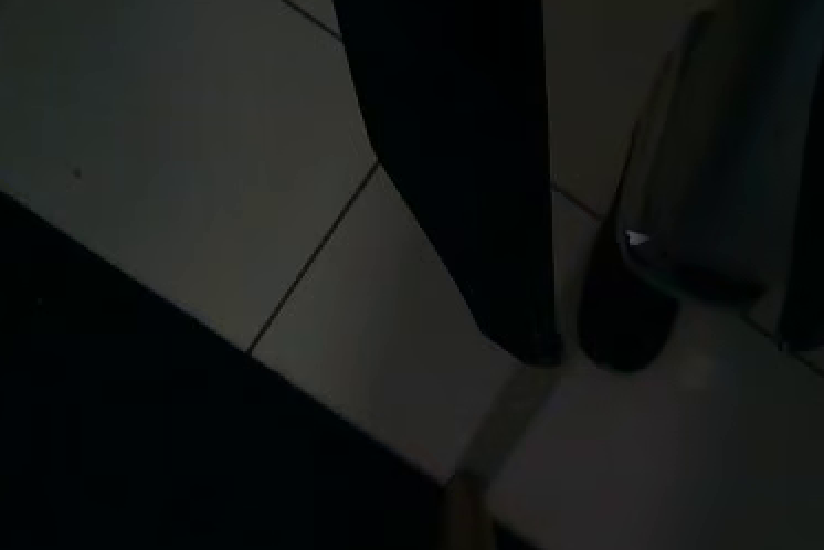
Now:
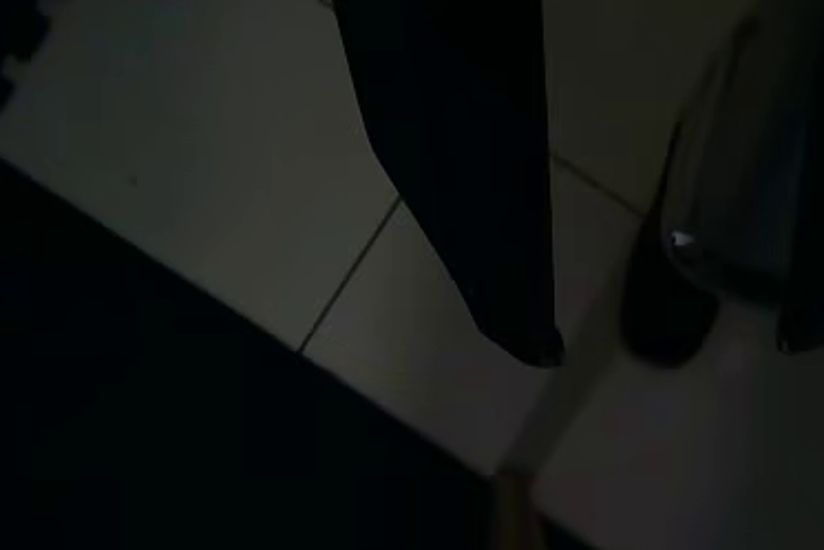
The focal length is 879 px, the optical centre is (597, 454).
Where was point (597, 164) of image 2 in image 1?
[555, 166]
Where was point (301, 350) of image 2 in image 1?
[250, 351]
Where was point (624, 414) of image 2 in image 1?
[580, 419]
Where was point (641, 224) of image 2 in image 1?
[600, 224]
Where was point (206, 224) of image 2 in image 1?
[153, 220]
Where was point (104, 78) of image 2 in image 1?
[48, 68]
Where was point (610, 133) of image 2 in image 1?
[569, 135]
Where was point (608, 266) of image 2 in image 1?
[566, 269]
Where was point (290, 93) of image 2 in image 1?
[242, 88]
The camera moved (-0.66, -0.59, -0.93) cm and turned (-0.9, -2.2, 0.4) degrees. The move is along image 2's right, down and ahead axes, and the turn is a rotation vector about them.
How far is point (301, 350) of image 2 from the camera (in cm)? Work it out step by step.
Same point in image 1: (250, 351)
Lens distortion: small
Without the rotation = (250, 351) rotated by (0.9, 2.2, -0.4) degrees = (287, 341)
Shift in x = 287 - 301 = -14 px
Pixels from centre = 287 - 597 = -310 px
Depth = (focal length · move right - pixels from centre · move ahead) / shift = (879 · (-0.66) - (-310) · (-0.93)) / (-14) = (-580.14 - 288.3) / (-14) = -868.44 / (-14) = 62.0 cm
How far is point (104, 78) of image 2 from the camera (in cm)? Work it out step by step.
Same point in image 1: (48, 68)
Lens distortion: too large to triangulate
Depth ≈ 60.2 cm
